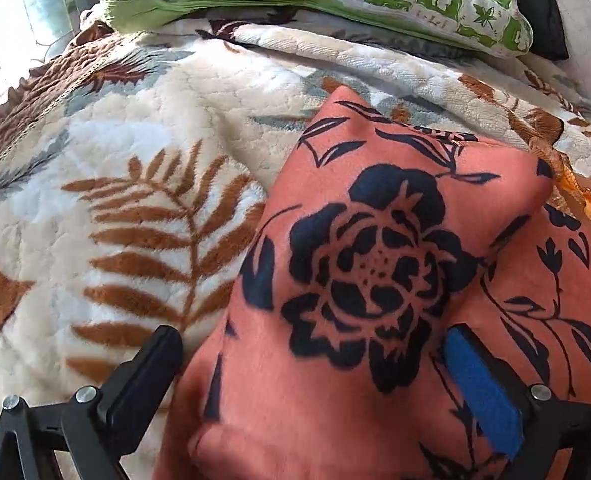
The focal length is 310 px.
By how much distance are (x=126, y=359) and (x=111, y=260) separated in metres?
0.051

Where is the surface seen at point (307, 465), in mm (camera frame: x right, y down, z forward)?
(2, 57, 63)

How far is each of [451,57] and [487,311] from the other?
307mm

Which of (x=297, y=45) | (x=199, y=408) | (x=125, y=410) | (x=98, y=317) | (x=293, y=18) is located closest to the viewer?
(x=125, y=410)

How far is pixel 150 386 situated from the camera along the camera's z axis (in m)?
0.083

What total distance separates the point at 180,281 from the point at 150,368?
4.9 cm

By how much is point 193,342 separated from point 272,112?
0.152 m

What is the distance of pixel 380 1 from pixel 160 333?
0.317 metres

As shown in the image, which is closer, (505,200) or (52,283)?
(505,200)

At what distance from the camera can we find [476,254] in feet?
0.310

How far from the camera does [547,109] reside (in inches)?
9.65

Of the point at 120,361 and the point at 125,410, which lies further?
the point at 120,361

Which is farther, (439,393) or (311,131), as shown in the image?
(311,131)

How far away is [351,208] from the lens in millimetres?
93

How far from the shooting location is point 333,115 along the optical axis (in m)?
0.129

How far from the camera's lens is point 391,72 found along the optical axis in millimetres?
205

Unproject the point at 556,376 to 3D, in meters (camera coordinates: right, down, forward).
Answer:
(0.101, 0.054, 0.079)

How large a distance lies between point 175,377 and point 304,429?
60mm

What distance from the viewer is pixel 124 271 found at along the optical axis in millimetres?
128

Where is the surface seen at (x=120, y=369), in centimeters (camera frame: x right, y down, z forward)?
(-5.5, 4.0, 7.9)

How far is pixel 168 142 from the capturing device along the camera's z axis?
6.94 inches

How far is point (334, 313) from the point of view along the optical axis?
0.081m

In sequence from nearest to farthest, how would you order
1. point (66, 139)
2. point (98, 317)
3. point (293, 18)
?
1. point (98, 317)
2. point (66, 139)
3. point (293, 18)
